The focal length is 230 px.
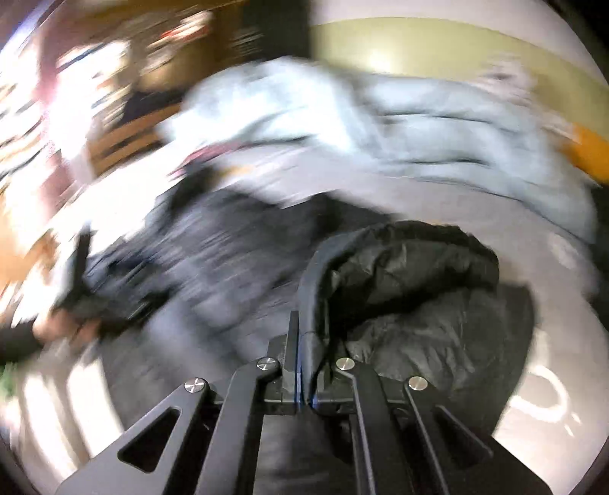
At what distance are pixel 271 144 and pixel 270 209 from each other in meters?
0.535

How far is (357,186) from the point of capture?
48.6 cm

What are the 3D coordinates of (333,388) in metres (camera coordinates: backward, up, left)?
(-0.067, -0.042, -0.010)

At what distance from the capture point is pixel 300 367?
7.7cm

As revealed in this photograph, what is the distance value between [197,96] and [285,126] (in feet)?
1.309

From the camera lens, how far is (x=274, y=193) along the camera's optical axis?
49.9 centimetres

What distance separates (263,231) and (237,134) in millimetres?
557

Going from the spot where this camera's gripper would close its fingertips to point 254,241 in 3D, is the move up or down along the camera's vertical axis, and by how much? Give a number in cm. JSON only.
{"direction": "up", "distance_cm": 5.7}

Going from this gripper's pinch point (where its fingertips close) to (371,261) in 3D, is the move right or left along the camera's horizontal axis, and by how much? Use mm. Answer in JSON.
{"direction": "right", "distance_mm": 37}

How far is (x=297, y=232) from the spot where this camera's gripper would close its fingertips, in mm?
218

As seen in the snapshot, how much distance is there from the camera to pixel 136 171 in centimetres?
59.3

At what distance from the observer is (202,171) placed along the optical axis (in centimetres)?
53.6

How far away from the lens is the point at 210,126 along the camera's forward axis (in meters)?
0.684

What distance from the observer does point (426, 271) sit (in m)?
0.137

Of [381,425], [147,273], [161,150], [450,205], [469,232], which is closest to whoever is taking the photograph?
[381,425]

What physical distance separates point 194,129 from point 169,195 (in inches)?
16.37

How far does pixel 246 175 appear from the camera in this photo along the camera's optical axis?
1.929 ft

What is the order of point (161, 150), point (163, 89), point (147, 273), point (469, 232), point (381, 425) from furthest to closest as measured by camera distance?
point (163, 89), point (161, 150), point (469, 232), point (147, 273), point (381, 425)

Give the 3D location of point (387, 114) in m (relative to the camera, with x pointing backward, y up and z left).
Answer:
(-0.514, 0.381, -0.225)

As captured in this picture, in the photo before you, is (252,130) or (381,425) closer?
(381,425)

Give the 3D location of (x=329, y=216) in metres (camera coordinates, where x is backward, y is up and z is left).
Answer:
(-0.355, 0.063, -0.040)

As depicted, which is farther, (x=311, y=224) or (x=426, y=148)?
(x=426, y=148)

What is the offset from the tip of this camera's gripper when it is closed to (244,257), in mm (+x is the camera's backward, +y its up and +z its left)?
(-167, 36, 76)

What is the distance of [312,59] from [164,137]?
0.786 meters

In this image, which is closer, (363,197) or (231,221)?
(231,221)

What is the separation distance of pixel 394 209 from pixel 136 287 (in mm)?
425

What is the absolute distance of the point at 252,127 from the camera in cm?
69.4
